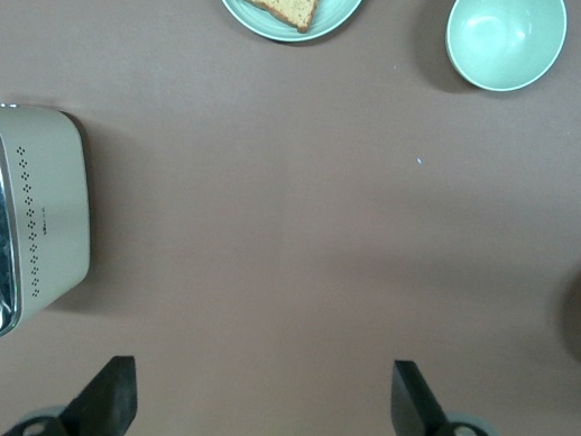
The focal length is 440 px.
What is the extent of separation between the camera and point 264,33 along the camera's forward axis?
539mm

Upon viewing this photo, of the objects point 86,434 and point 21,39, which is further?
point 21,39

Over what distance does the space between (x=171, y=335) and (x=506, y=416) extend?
1.715 ft

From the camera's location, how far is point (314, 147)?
22.92 inches

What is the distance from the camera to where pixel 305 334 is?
639 millimetres

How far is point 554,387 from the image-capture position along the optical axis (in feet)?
2.105

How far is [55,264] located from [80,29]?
303mm

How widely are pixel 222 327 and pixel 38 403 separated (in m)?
0.328

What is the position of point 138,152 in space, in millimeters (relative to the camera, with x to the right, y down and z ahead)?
(-207, -90, 593)

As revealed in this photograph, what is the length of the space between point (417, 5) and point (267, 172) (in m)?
0.284

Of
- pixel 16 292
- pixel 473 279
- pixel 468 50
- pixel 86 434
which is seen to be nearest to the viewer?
pixel 86 434

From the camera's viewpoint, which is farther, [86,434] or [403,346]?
[403,346]

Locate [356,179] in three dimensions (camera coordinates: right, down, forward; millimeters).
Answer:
(89, -52, 589)

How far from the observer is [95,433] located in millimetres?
121

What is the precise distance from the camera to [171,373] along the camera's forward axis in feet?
2.169

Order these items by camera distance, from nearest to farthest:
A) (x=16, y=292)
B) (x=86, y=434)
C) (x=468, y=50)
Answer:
(x=86, y=434) → (x=16, y=292) → (x=468, y=50)

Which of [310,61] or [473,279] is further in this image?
[473,279]

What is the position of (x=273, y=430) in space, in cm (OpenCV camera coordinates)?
(-2.7, 33.2, 67.5)

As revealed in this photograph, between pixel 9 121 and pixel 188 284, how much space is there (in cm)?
30.4

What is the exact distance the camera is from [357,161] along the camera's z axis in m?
0.584

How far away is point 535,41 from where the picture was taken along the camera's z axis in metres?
0.517

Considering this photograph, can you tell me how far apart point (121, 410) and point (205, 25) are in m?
0.521

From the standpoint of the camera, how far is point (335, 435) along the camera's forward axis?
0.672m
